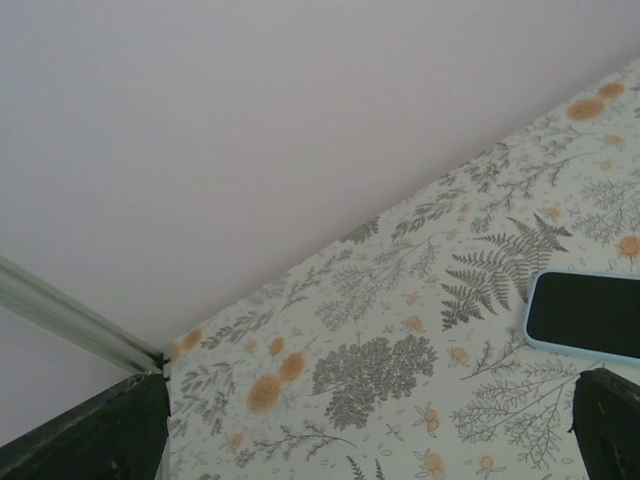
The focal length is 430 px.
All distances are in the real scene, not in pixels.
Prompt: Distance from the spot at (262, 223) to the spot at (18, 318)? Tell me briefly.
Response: Roughly 10.7 inches in a straight line.

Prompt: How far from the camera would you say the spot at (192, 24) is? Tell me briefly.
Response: 15.3 inches or so.

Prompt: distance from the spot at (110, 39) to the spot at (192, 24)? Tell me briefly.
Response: Estimated: 2.7 inches.

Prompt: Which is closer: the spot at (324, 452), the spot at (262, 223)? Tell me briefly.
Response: That's the spot at (324, 452).

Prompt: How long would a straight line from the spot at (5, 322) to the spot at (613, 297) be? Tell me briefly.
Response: roughly 22.6 inches

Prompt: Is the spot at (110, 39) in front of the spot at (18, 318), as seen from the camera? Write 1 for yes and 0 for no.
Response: 1

